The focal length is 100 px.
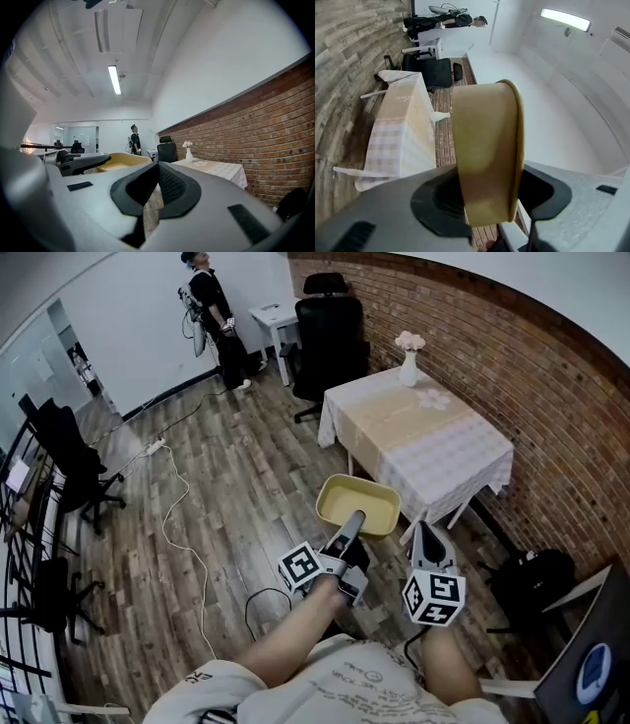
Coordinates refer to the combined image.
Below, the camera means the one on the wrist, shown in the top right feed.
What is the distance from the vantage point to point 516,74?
6.710ft

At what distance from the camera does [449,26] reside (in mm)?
1537

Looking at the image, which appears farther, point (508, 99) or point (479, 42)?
point (479, 42)

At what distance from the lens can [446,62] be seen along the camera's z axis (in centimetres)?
163.7

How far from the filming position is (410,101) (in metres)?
0.61

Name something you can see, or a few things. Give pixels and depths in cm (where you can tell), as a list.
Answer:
- table (398,133): 49.1 cm
- person (438,22)
- yellow container (485,137): 8.1 cm
- black chair (433,71): 158.0 cm
- white vase (440,118): 107.5 cm

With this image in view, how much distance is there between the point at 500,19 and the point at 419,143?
3.38m

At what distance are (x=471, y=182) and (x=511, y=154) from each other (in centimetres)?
4.4

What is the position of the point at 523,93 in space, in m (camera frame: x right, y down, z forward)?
(0.944, -0.606, 1.665)

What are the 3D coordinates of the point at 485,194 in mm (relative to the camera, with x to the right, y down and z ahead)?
(11, 68, 91)

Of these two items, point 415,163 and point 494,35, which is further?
point 494,35

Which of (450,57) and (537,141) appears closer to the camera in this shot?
(537,141)

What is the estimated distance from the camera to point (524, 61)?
2.49 meters

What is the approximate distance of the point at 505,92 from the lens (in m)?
0.08

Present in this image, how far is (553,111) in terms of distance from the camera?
1456mm

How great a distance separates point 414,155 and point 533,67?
10.333 ft

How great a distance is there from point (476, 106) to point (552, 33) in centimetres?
301.7

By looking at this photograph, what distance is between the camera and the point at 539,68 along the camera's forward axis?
200.7cm
